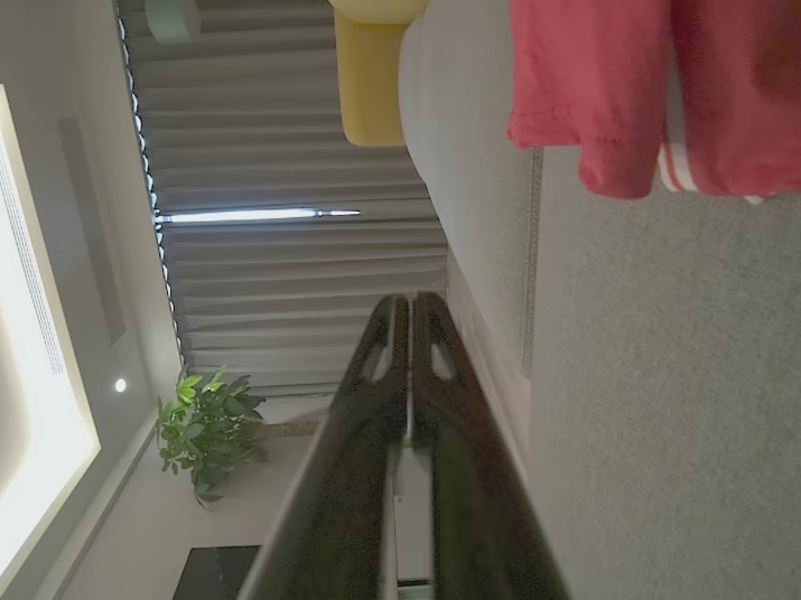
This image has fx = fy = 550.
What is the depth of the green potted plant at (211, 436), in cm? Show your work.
Physical span ~ 59.8 cm
Endpoints: (158, 443), (258, 431)
Span in pixels = sqrt((258 - 158)**2 + (443 - 431)**2) = 101 px
Distance from the camera = focal length * physical span / span in pixels = 550 * 59.8 / 101 = 325.6 cm
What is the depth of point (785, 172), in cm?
13.7
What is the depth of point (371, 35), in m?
2.557
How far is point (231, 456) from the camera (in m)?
3.412
